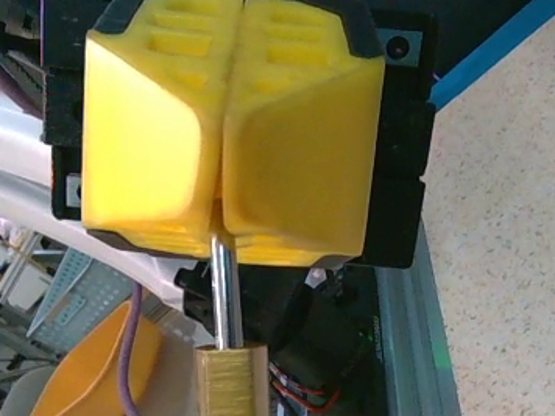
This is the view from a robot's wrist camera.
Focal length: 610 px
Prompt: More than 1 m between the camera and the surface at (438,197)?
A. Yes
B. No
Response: B. No

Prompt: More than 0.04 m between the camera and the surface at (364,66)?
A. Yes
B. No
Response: A. Yes

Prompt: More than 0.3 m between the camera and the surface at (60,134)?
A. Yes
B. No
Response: B. No

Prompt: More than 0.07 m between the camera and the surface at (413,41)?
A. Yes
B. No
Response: A. Yes

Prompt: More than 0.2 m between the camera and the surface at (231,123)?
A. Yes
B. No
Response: B. No

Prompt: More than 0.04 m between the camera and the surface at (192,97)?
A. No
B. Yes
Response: B. Yes

